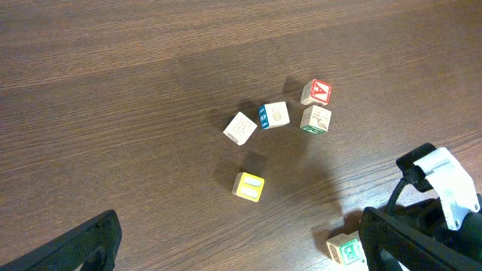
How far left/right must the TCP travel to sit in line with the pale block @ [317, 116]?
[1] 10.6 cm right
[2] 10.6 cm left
1
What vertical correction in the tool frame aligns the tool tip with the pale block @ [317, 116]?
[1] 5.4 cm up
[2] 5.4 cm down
2
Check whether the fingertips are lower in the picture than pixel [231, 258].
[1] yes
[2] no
2
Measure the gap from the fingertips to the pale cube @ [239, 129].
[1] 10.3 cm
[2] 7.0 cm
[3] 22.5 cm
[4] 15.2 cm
3
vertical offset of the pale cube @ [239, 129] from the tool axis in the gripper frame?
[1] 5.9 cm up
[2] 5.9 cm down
2
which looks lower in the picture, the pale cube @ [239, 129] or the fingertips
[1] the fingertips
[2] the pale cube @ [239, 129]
1
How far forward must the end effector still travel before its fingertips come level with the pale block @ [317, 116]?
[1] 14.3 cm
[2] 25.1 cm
2
